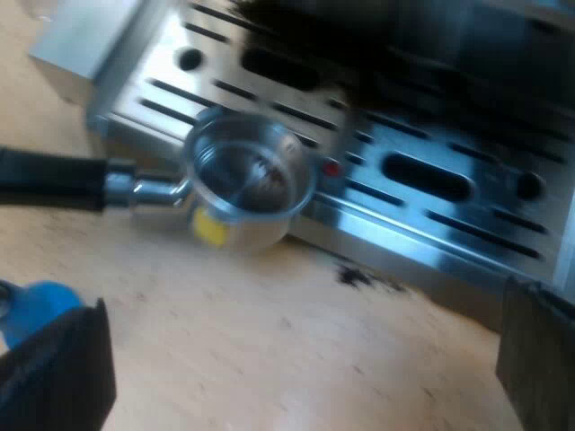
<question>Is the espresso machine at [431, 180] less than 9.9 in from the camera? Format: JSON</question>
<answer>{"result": false}</answer>
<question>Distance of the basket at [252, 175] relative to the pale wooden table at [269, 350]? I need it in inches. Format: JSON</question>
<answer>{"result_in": 4.6}</answer>
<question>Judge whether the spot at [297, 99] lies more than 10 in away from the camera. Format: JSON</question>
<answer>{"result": true}</answer>
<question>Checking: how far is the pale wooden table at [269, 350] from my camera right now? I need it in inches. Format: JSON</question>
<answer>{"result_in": 13.8}</answer>
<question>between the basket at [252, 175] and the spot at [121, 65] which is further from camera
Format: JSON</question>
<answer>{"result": "spot at [121, 65]"}</answer>
